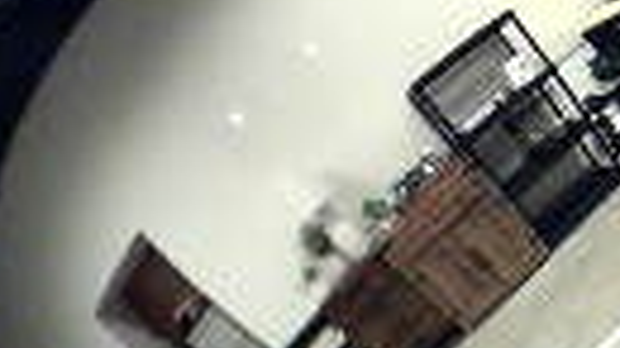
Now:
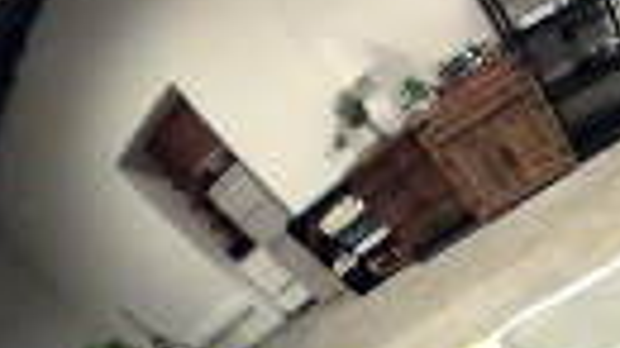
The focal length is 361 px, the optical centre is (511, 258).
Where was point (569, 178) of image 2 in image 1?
[543, 269]
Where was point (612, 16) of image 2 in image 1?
[550, 101]
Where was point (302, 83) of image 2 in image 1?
[265, 219]
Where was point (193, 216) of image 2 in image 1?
out of view
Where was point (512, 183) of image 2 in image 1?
[489, 284]
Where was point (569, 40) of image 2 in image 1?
[515, 134]
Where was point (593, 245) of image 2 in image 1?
[583, 330]
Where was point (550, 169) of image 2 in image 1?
[524, 263]
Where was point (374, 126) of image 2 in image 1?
[341, 253]
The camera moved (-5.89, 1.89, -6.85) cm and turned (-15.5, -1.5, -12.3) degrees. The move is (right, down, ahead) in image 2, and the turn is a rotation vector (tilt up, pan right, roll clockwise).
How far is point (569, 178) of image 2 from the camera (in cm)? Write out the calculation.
In image 1: (543, 269)
Lens distortion: small
With the camera's turn undone = (543, 269) rotated by (15.5, 1.5, 12.3) degrees = (561, 178)
Parallax in x = 561 - 569 = -8 px, too small to triangulate
Depth ~ 250.0 cm
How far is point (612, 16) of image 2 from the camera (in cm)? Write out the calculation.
In image 1: (550, 101)
Lens distortion: too large to triangulate
Depth ~ 223.1 cm
